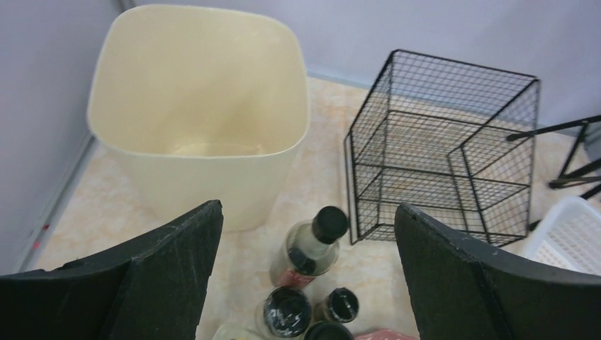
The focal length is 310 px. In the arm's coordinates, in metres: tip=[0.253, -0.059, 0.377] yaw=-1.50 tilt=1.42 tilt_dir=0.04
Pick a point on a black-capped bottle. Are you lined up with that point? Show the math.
Black-capped bottle: pixel (307, 256)
Going straight down, the gripper lands at: (253, 308)
Gap right in the image ≈ 0.043 m
Gap up in the image ≈ 0.031 m
Image right, in the arm's axes = (cos(yaw), sin(yaw)) = (cos(-1.50), sin(-1.50)) = (0.071, -0.997)
Image up, in the arm's axes = (-sin(yaw), cos(yaw)) = (0.997, 0.071)
Move = gap right × image right + gap up × image up = 0.043 × (0.071, -0.997) + 0.031 × (0.997, 0.071) = (0.034, -0.041) m
Goal = tip + move = (0.253, -0.059) + (0.034, -0.041) = (0.287, -0.100) m
Length of the move = √(0.034² + (-0.041)²) = 0.053 m
Lined up (within 0.02 m)? 0.053 ≥ 0.02, so no
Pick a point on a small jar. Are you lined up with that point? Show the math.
Small jar: pixel (284, 311)
Going straight down, the gripper lands at: (253, 308)
Gap right in the image ≈ 0.029 m
Gap up in the image ≈ -0.016 m
Image right, in the arm's axes = (cos(yaw), sin(yaw)) = (cos(-1.50), sin(-1.50)) = (0.071, -0.997)
Image up, in the arm's axes = (-sin(yaw), cos(yaw)) = (0.997, 0.071)
Move = gap right × image right + gap up × image up = 0.029 × (0.071, -0.997) + (-0.016) × (0.997, 0.071) = (-0.014, -0.030) m
Goal = tip + move = (0.253, -0.059) + (-0.014, -0.030) = (0.239, -0.089) m
Length of the move = √((-0.014)² + (-0.030)²) = 0.033 m
Lined up (within 0.02 m)? 0.033 ≥ 0.02, so no
